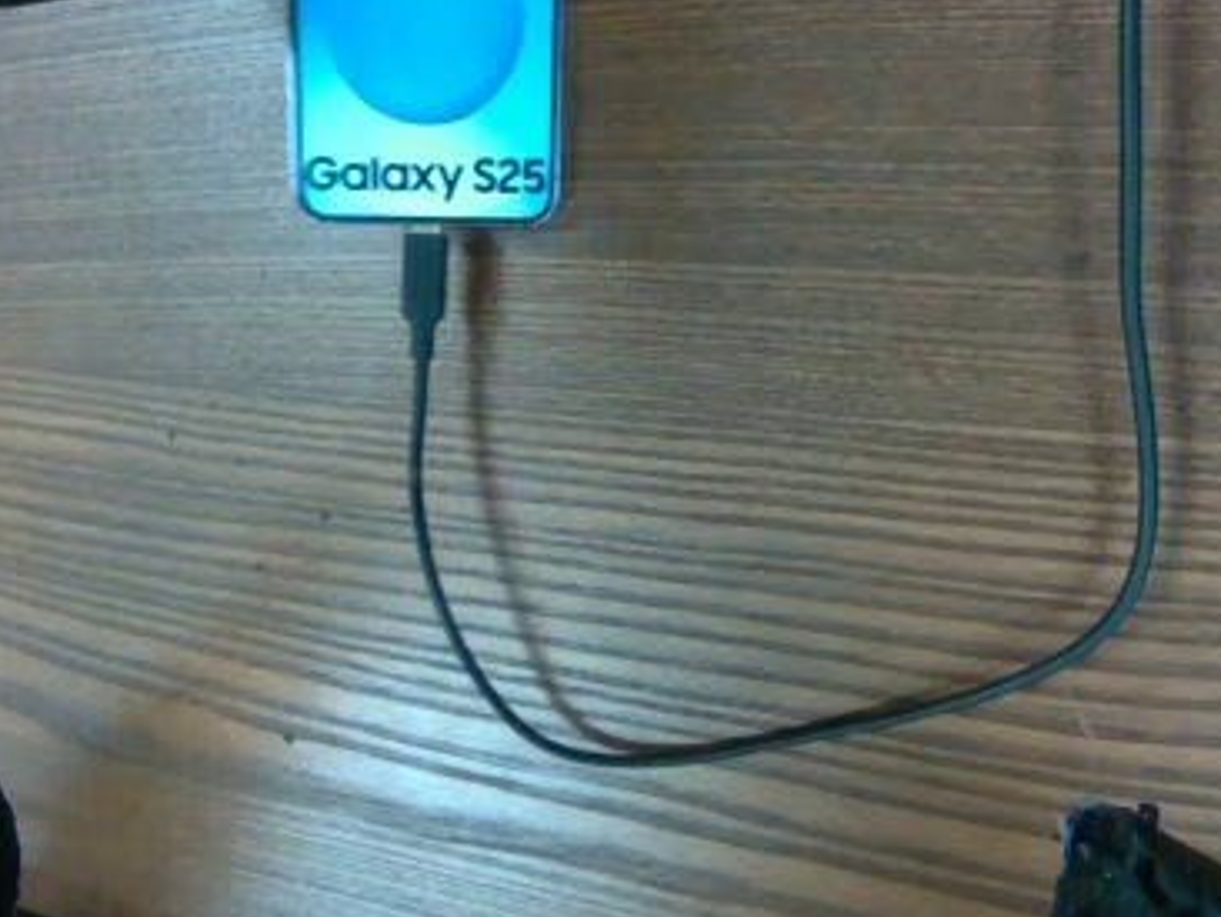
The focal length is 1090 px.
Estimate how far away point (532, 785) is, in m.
0.333
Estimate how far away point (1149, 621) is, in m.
0.253
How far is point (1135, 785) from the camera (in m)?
0.261
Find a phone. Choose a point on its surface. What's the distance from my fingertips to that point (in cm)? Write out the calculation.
Where the fingertips would meet: at (537, 854), depth ≈ 9.5 cm
Phone: at (428, 28), depth ≈ 26.8 cm
Forward = object depth − fingertip depth = 26.8 − 9.5 = 17.3 cm
Right of the fingertips ≈ -2.7 cm
Down from the fingertips ≈ -14.2 cm
Total distance = √(forward² + right² + down²) = √(17.3² + (-2.7)² + (-14.2)²) = 22.5 cm
